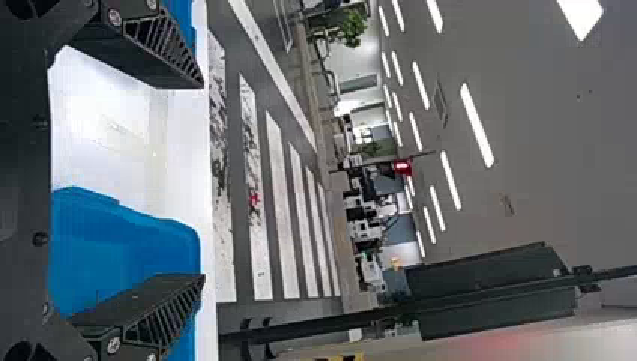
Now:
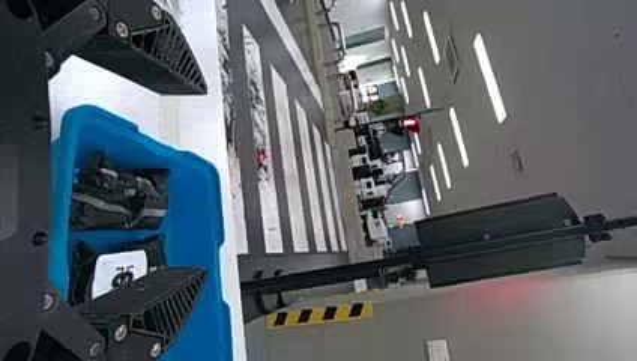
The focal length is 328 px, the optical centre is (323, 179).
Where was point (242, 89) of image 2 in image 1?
[237, 134]
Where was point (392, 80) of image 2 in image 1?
[385, 124]
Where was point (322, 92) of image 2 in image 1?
[316, 134]
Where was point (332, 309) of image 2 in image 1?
[322, 359]
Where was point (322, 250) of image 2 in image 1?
[313, 296]
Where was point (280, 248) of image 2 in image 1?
[269, 295]
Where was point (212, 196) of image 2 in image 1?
[193, 261]
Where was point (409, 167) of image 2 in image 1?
[403, 209]
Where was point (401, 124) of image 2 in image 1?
[394, 167]
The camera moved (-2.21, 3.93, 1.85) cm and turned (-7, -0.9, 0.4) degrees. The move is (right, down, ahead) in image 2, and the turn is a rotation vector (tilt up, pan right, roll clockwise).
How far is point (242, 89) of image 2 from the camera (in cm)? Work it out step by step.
In image 1: (237, 134)
Lens distortion: small
With the camera's turn undone = (237, 134) rotated by (7, 0.9, -0.4) degrees = (240, 93)
Shift in y = 93 - 89 = 4 px, too small to triangulate
Estimated depth ≈ 286.1 cm
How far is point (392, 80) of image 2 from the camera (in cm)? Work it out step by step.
In image 1: (385, 124)
Lens distortion: small
With the camera's turn undone = (385, 124) rotated by (7, 0.9, -0.4) degrees = (392, 81)
Shift in y = 81 - 80 = 1 px, too small to triangulate
Estimated depth ≈ 850.3 cm
